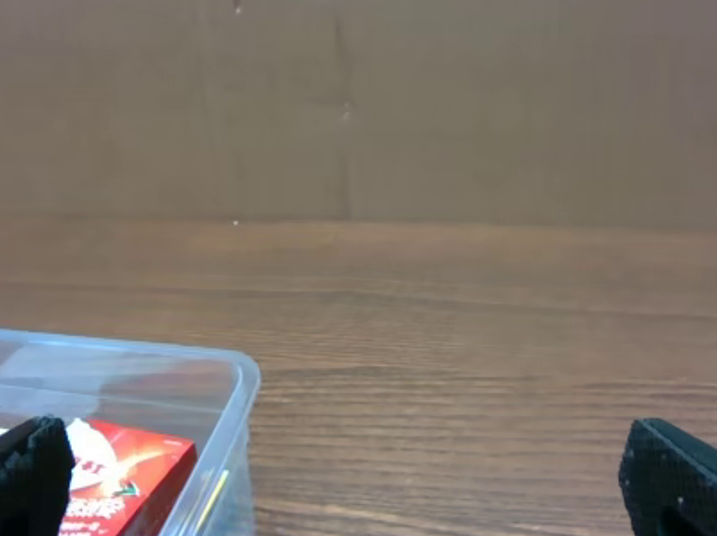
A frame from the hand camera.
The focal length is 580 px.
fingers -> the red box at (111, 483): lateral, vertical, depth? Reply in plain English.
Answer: The move that takes the tool tip to the red box at (111, 483), in its own frame, is 9.7 centimetres to the left, 12.5 centimetres down and 10.7 centimetres forward.
